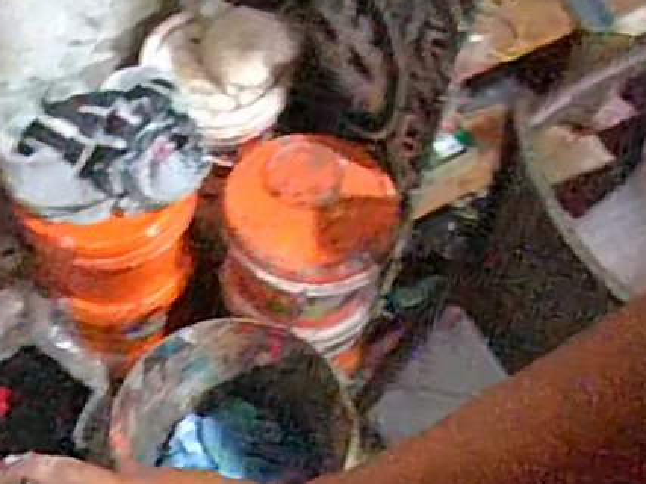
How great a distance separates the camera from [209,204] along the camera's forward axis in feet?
4.163

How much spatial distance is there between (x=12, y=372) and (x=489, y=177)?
0.722 meters

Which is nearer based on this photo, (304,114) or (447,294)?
(304,114)

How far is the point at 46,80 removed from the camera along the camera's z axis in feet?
3.766

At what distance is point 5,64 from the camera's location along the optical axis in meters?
1.106

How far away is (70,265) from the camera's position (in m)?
1.104

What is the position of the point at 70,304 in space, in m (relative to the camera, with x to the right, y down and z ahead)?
(-0.350, 0.087, 1.212)

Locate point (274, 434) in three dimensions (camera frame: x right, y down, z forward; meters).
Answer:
(-0.077, 0.303, 1.388)

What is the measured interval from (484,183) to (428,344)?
28.9 centimetres

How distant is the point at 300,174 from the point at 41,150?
0.321m

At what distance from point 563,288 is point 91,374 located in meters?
0.740

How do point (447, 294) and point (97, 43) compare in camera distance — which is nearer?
point (97, 43)

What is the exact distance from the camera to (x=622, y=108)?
50.90 inches

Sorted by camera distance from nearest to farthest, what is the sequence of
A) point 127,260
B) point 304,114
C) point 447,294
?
point 127,260 < point 304,114 < point 447,294

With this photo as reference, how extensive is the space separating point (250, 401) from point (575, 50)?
692mm

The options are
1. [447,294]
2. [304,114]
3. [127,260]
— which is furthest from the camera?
[447,294]

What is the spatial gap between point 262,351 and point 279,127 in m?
0.308

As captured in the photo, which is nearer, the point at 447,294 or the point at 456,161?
the point at 456,161

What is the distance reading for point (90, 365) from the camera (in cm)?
117.5

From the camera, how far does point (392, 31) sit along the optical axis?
1.102 metres

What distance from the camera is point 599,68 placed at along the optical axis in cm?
121.0

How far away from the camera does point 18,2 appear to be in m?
1.059

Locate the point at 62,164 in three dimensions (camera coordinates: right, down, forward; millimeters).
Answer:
(-310, -93, 1045)
